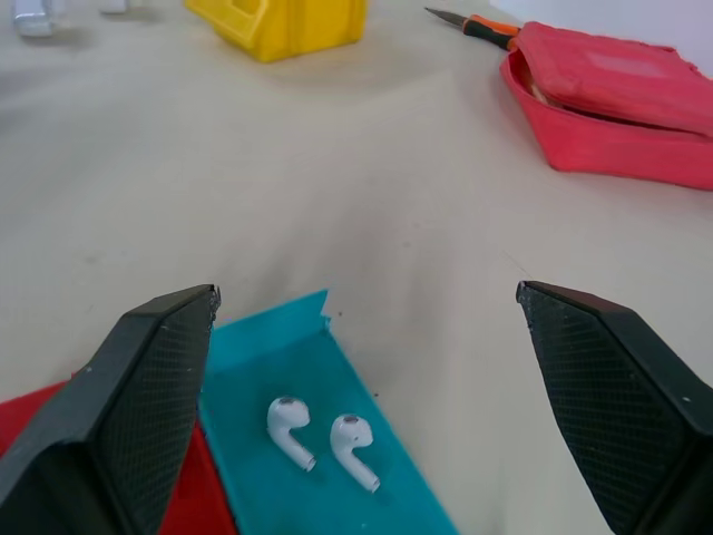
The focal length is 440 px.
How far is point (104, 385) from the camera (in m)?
0.06
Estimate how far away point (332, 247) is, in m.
0.29
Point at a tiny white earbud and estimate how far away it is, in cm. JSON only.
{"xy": [287, 412], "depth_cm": 19.1}
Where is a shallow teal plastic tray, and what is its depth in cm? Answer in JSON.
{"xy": [281, 351], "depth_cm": 22.3}
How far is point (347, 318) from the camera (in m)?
0.25
